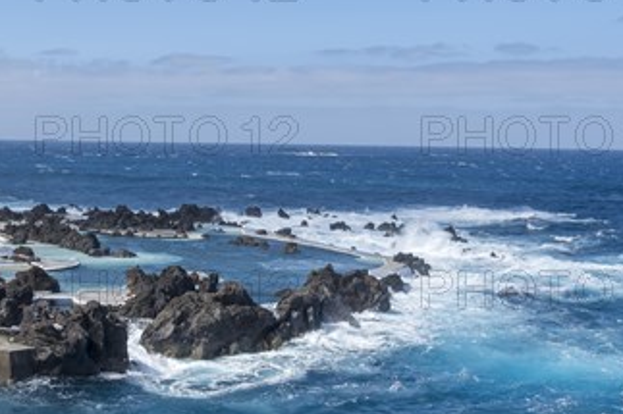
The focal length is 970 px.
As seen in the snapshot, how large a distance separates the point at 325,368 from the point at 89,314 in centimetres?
1150

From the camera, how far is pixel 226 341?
158ft

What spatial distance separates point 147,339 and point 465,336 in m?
18.3

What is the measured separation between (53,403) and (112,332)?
5940 millimetres

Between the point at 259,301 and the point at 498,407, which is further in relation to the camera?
the point at 259,301

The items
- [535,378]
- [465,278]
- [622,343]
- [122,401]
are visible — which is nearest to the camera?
[122,401]

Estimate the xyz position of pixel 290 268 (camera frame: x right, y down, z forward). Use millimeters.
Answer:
(-1706, 4861, 76267)

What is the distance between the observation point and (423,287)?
231 feet

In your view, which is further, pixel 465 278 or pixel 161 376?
pixel 465 278

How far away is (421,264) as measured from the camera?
77.6m

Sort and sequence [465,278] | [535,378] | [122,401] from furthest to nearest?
[465,278] → [535,378] → [122,401]

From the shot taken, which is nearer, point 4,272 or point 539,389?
point 539,389

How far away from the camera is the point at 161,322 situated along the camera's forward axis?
158ft

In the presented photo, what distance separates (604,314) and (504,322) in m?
8.37

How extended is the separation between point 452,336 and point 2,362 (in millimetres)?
25404

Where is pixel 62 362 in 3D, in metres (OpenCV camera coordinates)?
(-10.88, 6.85, 41.60)

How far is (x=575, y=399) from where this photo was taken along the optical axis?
144 ft

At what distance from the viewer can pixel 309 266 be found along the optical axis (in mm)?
78162

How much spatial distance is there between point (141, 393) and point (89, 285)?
23.9 m

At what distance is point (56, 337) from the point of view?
4269 cm

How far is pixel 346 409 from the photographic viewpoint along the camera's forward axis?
1602 inches

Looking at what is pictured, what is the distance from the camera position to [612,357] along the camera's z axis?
2051 inches

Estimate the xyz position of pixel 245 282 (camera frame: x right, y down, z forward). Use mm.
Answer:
(-4683, 5352, 68597)
